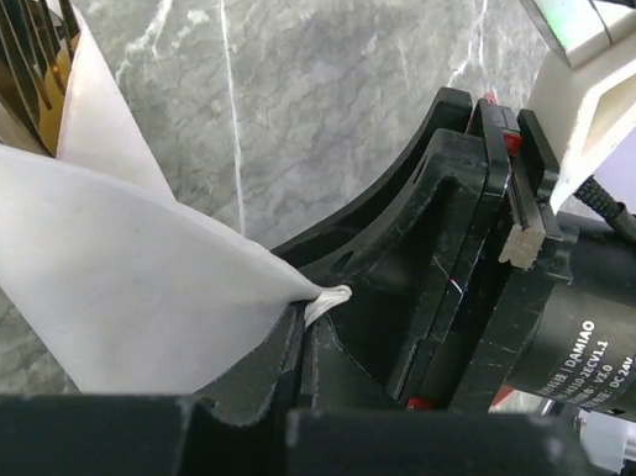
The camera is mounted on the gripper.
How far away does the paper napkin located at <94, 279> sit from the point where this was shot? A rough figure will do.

149 millimetres

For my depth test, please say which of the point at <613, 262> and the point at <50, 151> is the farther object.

the point at <50, 151>

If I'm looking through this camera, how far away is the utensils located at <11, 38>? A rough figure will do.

141 millimetres

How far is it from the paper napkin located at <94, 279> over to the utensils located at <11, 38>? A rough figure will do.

73 millimetres

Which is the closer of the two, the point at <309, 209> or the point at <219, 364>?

the point at <219, 364>

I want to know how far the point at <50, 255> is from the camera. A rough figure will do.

142 millimetres

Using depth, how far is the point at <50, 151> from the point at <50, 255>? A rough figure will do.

32 millimetres

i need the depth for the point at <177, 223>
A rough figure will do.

141 millimetres

